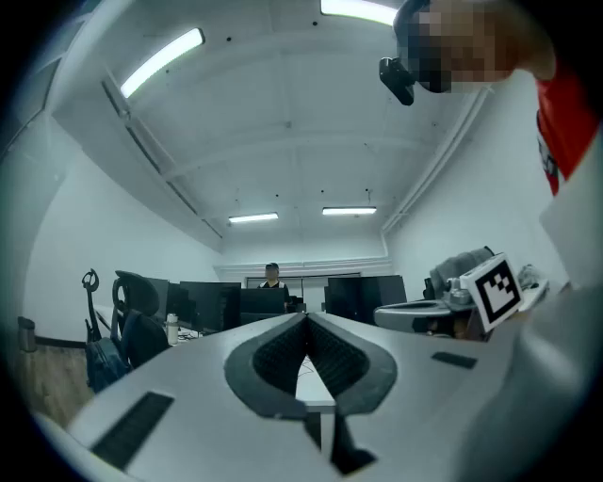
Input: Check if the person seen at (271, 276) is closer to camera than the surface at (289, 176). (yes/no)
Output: yes
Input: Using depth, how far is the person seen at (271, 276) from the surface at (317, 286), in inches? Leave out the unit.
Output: 90
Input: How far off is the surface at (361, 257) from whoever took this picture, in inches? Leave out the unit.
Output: 140
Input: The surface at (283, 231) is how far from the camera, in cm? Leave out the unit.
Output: 428
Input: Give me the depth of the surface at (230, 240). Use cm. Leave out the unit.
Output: 442
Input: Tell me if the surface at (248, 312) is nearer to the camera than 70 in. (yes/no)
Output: yes
